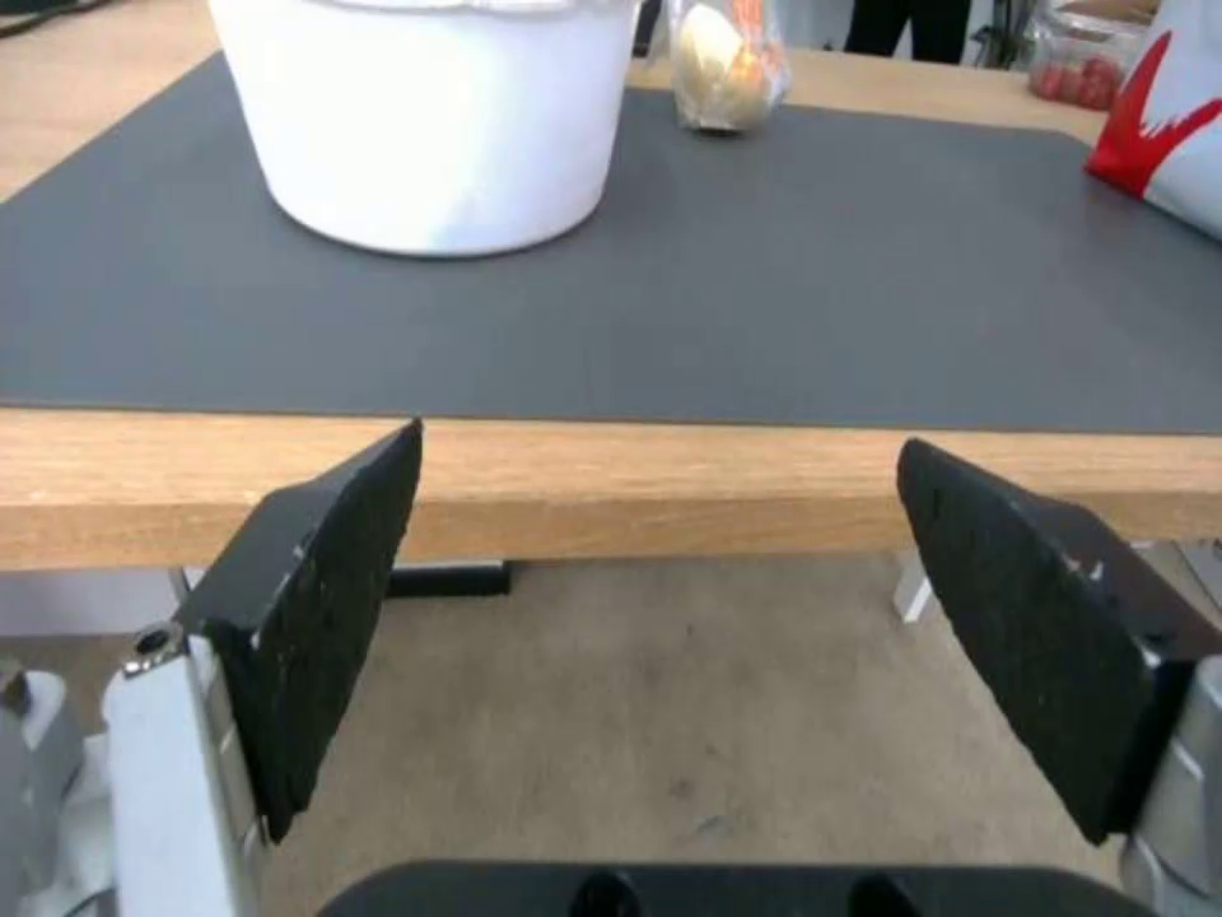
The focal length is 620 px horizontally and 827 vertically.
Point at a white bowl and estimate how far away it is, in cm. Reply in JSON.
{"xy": [418, 129], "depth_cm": 25.7}
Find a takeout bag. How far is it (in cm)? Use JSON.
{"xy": [1160, 142], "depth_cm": 45.7}
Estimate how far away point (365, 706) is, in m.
1.046
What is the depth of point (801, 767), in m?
1.054
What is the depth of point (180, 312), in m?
0.250
